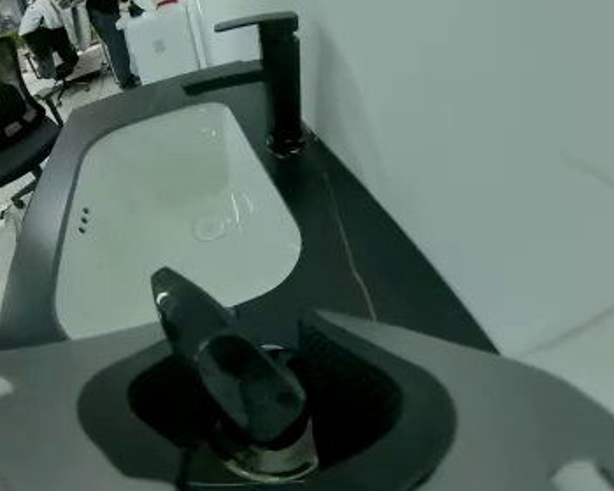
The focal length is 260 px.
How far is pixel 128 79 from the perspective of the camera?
1.884 m

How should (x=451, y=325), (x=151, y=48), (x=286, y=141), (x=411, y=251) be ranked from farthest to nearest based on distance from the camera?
(x=151, y=48) → (x=286, y=141) → (x=411, y=251) → (x=451, y=325)

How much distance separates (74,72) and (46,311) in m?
3.870

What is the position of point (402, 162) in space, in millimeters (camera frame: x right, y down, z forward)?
(98, -81, 253)

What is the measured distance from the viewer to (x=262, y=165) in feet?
1.176

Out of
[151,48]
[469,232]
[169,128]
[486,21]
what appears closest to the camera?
[486,21]

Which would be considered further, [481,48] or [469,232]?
[469,232]

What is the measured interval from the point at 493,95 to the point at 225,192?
0.454m

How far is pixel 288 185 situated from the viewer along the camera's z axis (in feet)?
1.106

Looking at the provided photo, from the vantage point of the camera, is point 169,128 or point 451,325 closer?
point 451,325

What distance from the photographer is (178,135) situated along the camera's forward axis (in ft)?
1.515

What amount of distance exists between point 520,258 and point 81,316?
1.424 ft

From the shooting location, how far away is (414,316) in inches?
9.91

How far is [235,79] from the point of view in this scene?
266mm

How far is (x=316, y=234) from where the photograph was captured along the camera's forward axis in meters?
0.298

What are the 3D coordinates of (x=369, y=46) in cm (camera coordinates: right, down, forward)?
(6.6, -18.7, 20.8)

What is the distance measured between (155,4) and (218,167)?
107.4cm

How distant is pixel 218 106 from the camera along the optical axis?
0.463 metres

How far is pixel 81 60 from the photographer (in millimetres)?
2091

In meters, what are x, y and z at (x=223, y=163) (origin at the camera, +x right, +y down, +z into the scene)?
(-0.165, -0.158, 0.490)

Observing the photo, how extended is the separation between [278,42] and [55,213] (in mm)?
412

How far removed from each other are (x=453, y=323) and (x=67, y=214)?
0.514 metres

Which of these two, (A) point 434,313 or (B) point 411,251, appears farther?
(B) point 411,251
